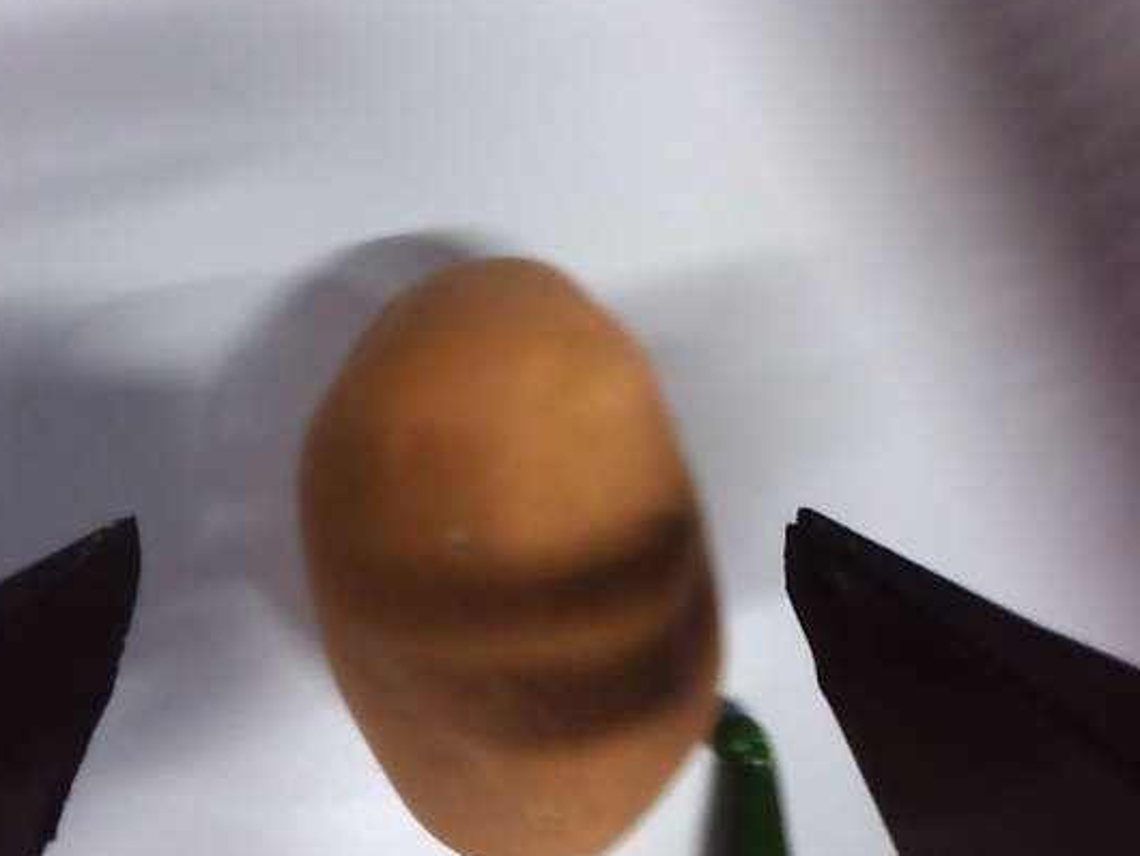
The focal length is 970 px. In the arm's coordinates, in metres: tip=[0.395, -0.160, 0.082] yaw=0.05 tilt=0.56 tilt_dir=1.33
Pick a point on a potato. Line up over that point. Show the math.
Potato: at (506, 562)
Where the gripper would land: (467, 547)
Error right in the picture ≈ 0.004 m
Error up in the picture ≈ -0.002 m
Picture right, in the arm's axes = (cos(yaw), sin(yaw)) = (cos(0.05), sin(0.05)) = (0.999, 0.050)
Picture up, in the arm's axes = (-sin(yaw), cos(yaw)) = (-0.050, 0.999)
Move = error right × picture right + error up × picture up = 0.004 × (0.999, 0.050) + (-0.002) × (-0.050, 0.999) = (0.004, -0.002) m
Target = tip + move = (0.395, -0.160) + (0.004, -0.002) = (0.399, -0.162) m
Length of the move = √(0.004² + (-0.002)²) = 0.004 m
Already lined up (within 0.02 m)? 0.004 < 0.02, so yes
